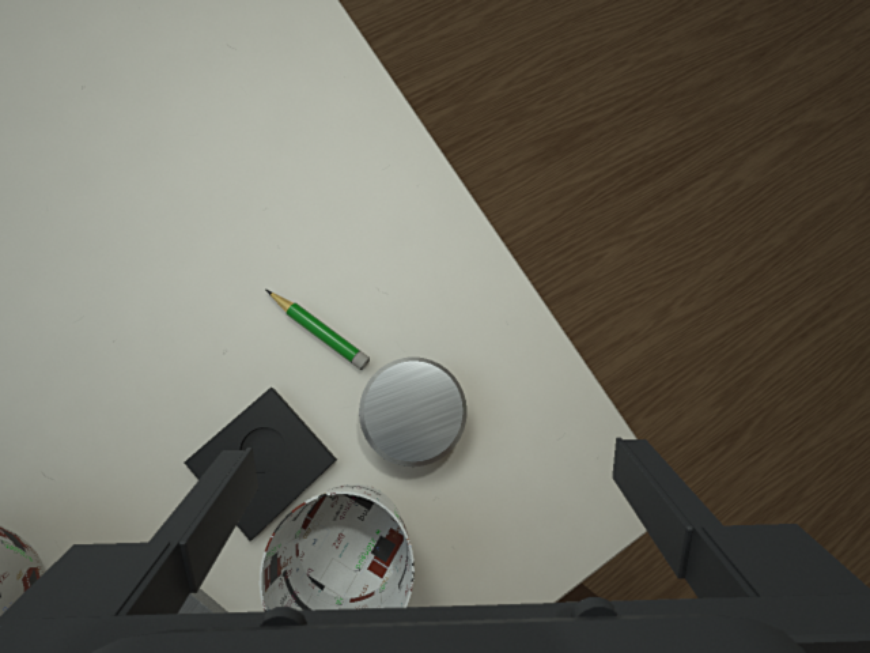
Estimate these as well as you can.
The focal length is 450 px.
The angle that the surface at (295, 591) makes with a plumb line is 3 deg.
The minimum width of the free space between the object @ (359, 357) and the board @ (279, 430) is 0.055 m.
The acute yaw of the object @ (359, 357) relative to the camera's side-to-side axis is 36 deg.
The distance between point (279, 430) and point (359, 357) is 0.086 m.
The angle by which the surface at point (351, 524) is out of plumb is 90 deg.
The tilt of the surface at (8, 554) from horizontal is 70 deg.
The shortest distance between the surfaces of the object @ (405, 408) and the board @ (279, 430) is 0.029 m.
